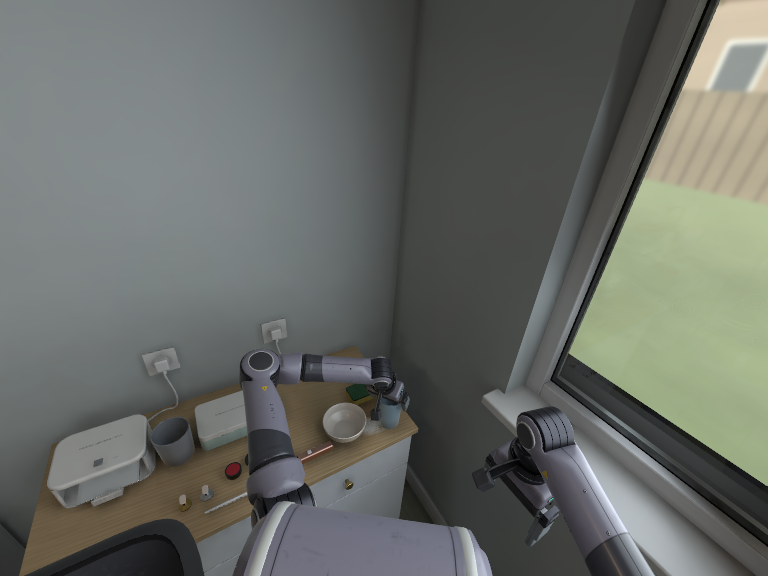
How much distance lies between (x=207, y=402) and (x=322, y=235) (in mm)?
630

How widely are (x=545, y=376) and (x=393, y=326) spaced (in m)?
0.68

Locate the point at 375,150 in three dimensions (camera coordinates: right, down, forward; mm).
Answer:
(-27, -434, 1084)

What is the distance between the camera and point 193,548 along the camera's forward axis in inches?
13.45

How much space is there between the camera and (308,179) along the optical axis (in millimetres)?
1018

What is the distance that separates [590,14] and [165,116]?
0.88 metres

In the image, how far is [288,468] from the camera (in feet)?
1.98

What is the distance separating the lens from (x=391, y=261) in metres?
1.33

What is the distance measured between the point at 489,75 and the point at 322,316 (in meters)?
0.91

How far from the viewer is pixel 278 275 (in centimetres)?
111.5

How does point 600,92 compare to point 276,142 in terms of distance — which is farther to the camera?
point 276,142

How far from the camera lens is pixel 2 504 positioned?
1005 millimetres

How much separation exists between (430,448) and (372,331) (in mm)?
550

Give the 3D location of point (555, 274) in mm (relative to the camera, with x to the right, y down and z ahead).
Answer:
(409, -32, 820)

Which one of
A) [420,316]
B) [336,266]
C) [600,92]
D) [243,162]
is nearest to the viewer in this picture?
[600,92]

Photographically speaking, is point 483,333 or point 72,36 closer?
point 72,36

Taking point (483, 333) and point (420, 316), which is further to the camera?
point (420, 316)

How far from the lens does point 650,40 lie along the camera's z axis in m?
0.60

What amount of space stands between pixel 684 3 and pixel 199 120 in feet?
3.17

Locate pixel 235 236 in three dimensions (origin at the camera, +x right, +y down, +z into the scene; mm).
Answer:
(-427, -148, 987)

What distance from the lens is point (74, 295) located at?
855 mm

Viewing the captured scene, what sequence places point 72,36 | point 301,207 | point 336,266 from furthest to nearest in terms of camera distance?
point 336,266 → point 301,207 → point 72,36

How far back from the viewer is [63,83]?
68.0 centimetres
